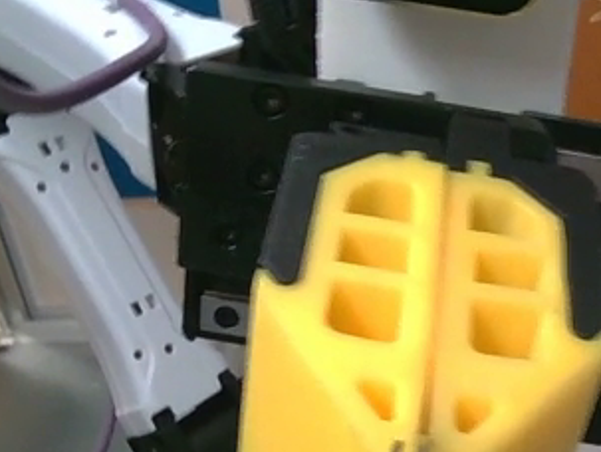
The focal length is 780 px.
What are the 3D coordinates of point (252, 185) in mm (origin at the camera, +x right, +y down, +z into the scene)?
(-9, -8, 158)

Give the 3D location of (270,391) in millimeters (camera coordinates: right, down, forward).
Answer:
(-4, 22, 101)

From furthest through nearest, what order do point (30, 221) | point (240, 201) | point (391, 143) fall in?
1. point (30, 221)
2. point (240, 201)
3. point (391, 143)

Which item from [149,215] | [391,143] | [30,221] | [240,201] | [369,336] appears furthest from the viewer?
[149,215]

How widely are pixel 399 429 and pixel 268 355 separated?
0.069 ft

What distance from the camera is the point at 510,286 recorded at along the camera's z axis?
0.117 meters

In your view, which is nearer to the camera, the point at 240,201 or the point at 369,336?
the point at 369,336

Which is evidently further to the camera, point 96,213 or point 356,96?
point 96,213

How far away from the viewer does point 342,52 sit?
0.554ft

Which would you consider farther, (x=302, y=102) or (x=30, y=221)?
(x=30, y=221)

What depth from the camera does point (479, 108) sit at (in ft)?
0.512

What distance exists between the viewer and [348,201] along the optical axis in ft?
0.395

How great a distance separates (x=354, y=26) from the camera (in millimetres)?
164

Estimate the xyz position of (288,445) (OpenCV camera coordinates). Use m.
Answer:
(-0.001, 0.028, 0.098)

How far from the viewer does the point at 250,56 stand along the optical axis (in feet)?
0.847

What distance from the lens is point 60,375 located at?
0.737m

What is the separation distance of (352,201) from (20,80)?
12.27 inches

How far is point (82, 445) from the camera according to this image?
2.132 ft

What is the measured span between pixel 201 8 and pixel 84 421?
0.365m

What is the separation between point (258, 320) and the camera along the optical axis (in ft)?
0.341

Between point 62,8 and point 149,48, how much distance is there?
58 mm

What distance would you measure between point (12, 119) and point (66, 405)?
1.100ft

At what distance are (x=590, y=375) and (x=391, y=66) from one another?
0.273 ft
